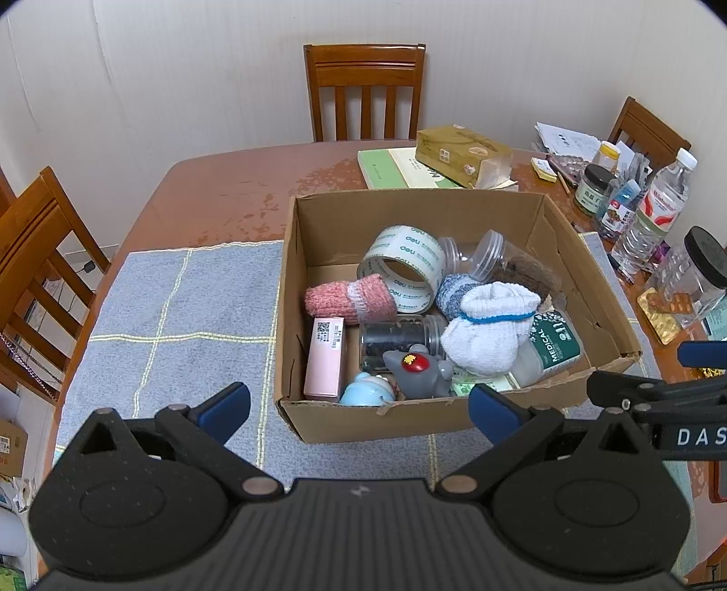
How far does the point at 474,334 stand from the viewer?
0.825ft

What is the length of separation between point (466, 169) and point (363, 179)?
0.169m

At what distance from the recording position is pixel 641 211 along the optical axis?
340mm

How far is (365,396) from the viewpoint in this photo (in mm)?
259

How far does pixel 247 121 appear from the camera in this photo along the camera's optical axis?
103.7 cm

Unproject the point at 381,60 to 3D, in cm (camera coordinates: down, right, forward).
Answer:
(-76.4, 6.8, 85.1)

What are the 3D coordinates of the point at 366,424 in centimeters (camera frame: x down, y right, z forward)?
(8.1, 0.5, 22.1)

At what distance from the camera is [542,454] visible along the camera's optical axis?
75 mm

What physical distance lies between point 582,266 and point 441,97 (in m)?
1.001

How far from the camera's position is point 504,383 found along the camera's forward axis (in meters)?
0.284

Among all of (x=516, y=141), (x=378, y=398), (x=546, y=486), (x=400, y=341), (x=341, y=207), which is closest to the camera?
(x=546, y=486)

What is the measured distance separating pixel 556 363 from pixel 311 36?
1108 mm

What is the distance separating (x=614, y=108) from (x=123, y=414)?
1.729 m

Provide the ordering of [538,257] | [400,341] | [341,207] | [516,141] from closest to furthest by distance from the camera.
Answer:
[400,341], [341,207], [538,257], [516,141]

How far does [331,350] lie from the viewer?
0.287 m

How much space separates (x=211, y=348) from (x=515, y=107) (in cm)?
127.2

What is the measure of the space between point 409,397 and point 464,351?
2.15 inches

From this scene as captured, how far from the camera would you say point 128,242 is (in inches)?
17.53

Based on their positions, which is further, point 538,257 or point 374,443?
point 538,257

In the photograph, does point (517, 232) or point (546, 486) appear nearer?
point (546, 486)

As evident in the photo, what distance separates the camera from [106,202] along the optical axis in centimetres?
120.9

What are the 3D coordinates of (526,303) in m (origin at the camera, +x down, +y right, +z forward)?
(-0.002, 0.133, 0.247)

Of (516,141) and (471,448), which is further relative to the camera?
(516,141)
